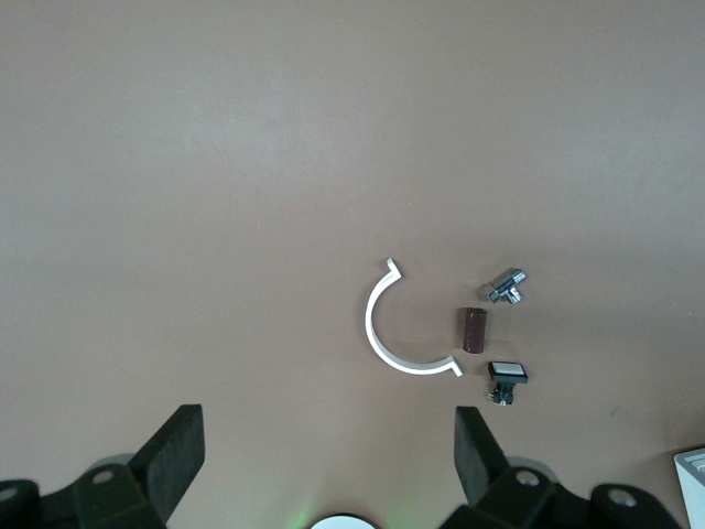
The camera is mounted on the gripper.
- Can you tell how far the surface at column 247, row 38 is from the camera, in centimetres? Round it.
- Its depth is about 58 cm.
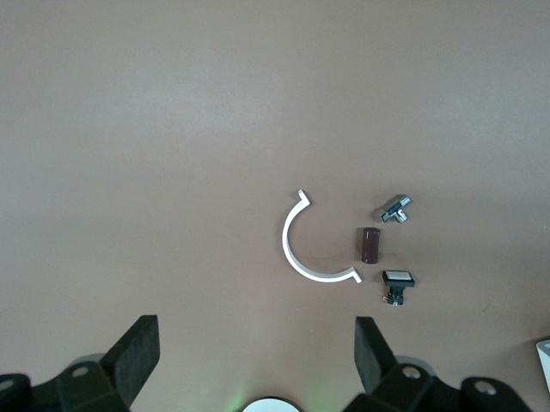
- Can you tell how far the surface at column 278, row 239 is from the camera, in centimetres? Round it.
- Its depth is about 63 cm.
